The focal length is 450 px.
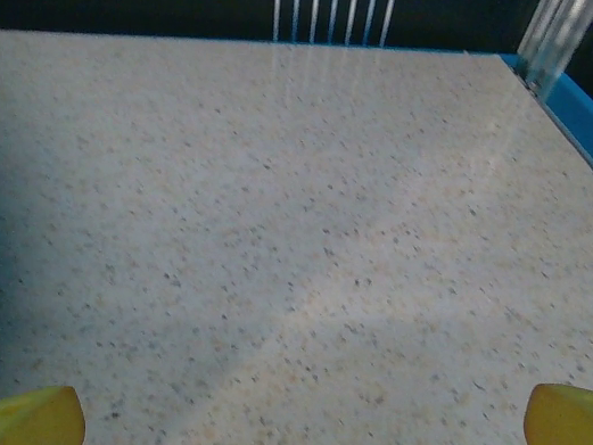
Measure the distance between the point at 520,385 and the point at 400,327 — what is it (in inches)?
2.39

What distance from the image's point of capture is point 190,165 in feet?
0.956

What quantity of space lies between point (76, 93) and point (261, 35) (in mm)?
195

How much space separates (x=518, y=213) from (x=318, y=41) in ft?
0.911

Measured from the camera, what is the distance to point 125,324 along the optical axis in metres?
0.206

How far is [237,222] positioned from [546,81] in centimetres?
39.3

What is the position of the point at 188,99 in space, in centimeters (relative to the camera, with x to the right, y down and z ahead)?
(-8.3, -9.4, 34.7)

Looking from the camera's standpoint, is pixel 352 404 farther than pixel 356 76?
No

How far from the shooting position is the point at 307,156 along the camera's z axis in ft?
1.017

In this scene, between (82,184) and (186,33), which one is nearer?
(82,184)

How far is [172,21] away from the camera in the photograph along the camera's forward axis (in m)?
0.435

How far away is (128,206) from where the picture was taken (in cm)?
26.0

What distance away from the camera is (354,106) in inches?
14.26

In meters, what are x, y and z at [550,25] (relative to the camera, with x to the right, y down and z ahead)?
(0.254, -0.197, 0.451)

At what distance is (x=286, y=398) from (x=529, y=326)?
13.3 centimetres

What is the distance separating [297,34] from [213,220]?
27.6 centimetres

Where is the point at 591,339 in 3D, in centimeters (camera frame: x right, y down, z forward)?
(15.2, 6.1, 22.5)

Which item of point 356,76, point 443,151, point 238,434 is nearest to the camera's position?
point 238,434

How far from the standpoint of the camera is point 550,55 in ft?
1.507

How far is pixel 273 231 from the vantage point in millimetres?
257

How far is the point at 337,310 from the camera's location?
0.733 feet

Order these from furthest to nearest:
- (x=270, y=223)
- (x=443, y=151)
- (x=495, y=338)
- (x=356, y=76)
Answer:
(x=356, y=76) → (x=443, y=151) → (x=270, y=223) → (x=495, y=338)

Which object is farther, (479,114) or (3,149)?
(479,114)
